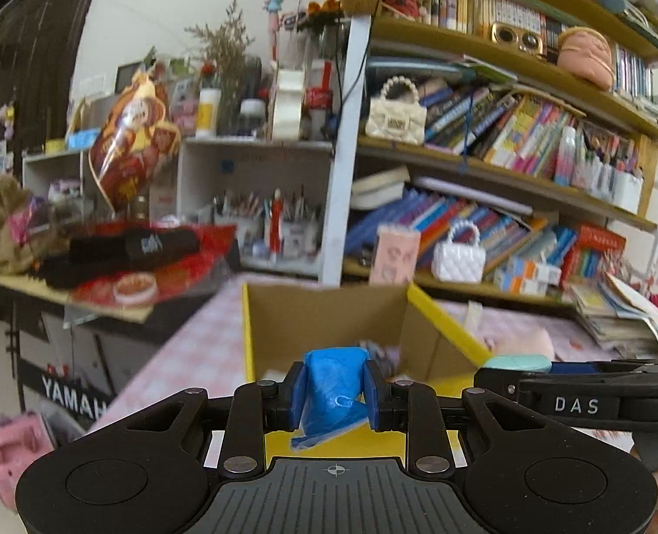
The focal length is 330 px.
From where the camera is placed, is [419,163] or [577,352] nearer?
[577,352]

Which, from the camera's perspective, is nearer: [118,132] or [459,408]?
[459,408]

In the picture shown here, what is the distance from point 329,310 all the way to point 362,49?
519 millimetres

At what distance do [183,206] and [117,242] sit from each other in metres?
0.24

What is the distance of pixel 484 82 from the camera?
1.990ft

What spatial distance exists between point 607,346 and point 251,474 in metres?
0.81

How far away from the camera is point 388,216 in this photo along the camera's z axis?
75.4 cm

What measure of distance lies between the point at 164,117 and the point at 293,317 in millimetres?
602

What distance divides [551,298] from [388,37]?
75.7cm

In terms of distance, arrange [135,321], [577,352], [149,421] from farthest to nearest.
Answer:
[577,352] → [135,321] → [149,421]

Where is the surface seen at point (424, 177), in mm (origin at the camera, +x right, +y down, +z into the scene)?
(225, -218, 744)

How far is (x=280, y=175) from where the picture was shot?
0.94 metres

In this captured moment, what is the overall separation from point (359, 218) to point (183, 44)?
0.82m

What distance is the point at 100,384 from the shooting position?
0.99m

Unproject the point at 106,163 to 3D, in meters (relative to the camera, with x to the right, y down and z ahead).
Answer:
(-0.510, -0.248, 0.604)

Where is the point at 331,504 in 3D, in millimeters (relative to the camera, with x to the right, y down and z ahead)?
(0, 42, 47)

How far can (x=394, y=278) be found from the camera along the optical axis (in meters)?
0.59

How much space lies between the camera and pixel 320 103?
0.71 m

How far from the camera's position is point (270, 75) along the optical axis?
0.76 m

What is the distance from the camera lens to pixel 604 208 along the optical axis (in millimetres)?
619

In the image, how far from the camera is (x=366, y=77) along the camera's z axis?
2.020 ft

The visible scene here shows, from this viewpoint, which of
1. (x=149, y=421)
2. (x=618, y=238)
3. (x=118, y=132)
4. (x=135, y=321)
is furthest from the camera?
(x=618, y=238)
